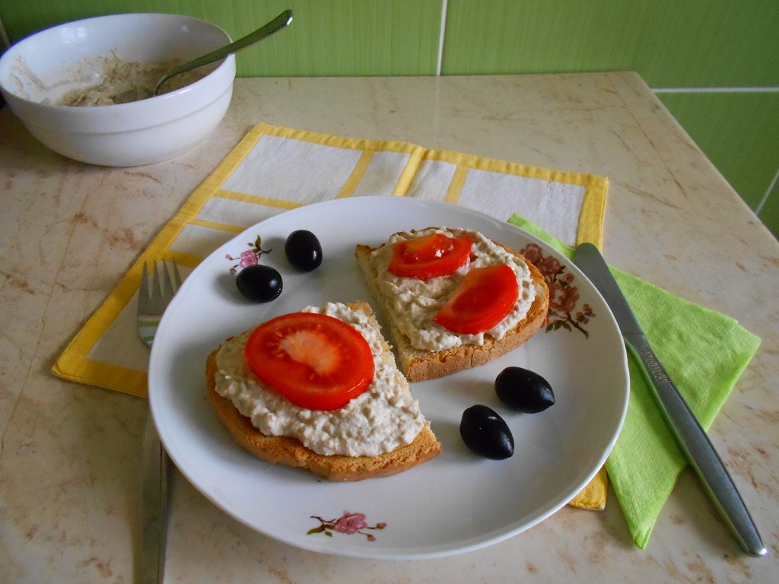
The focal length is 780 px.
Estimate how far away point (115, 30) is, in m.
0.581
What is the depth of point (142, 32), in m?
0.585
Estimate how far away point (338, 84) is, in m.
0.658
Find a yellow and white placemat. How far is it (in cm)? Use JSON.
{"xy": [306, 182], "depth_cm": 55.2}
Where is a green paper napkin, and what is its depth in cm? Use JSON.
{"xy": [693, 373], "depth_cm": 41.5}
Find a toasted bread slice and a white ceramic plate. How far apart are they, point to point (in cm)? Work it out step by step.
Toasted bread slice: at (311, 458), depth ≈ 35.5 cm
White ceramic plate: at (433, 485), depth ≈ 36.3 cm
Gap across the image ≈ 5.8 cm
Depth gap = 36.3 - 35.5 = 0.8 cm
Straight-line distance = √(gap across the image² + depth gap²) = √(5.8² + 0.8²) = 5.9 cm
